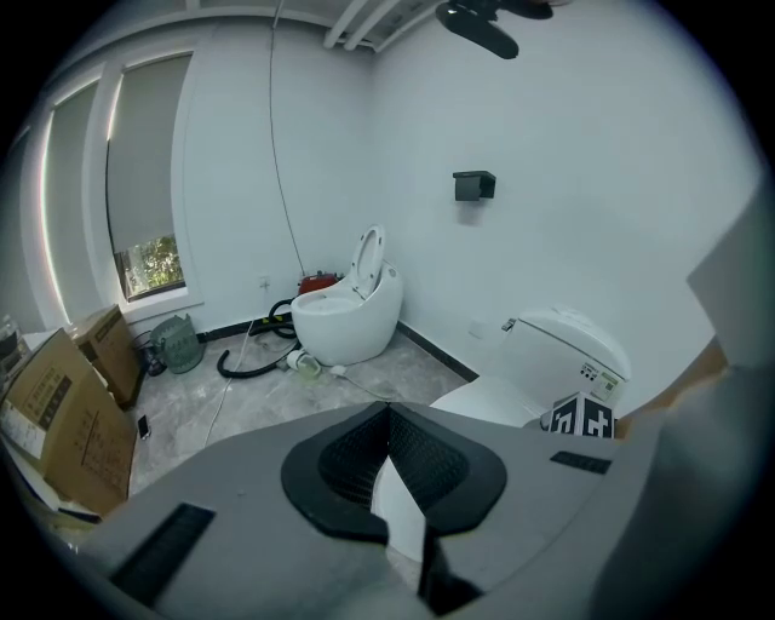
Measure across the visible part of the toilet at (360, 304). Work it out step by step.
True span: about 71.8 cm
Edges: (309, 353), (396, 270)
Span in pixels = sqrt((396 - 309)^2 + (353 - 270)^2) = 120 px
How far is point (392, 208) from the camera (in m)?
1.30
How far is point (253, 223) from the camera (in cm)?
115.7
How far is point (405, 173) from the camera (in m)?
1.10
